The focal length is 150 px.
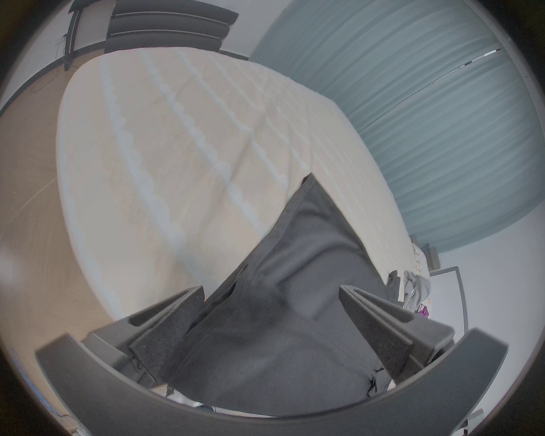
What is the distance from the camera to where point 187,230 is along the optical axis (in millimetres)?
117

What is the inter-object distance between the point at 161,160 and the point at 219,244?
3.99 inches

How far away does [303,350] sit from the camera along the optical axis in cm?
13.2

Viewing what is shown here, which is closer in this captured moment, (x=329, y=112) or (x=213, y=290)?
(x=213, y=290)

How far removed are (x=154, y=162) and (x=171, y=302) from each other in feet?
0.412

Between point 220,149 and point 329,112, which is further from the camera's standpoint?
point 329,112

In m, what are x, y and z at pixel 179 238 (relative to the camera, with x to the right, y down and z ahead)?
(-0.078, 0.017, 0.111)

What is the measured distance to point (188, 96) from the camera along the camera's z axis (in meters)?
0.157

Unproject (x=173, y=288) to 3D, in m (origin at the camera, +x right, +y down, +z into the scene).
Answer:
(-0.078, 0.056, 0.097)

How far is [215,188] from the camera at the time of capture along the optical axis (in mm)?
143

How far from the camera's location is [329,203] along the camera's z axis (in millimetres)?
253

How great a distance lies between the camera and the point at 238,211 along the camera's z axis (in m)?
0.153

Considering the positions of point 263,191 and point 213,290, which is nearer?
point 213,290

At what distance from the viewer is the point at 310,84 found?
125.2 centimetres

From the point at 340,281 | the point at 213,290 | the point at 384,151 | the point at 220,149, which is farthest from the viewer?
the point at 384,151

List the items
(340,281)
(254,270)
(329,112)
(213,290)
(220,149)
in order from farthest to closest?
(329,112) → (340,281) → (220,149) → (254,270) → (213,290)

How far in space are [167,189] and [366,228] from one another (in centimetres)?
43.4

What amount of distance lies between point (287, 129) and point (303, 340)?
1.156 feet

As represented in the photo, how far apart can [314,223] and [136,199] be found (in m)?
0.216

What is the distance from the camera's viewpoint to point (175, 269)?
0.102 meters

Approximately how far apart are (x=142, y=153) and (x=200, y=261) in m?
0.120

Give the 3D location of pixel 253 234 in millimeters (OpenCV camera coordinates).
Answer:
(-20, 18, 156)

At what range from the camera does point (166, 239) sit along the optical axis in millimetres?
104
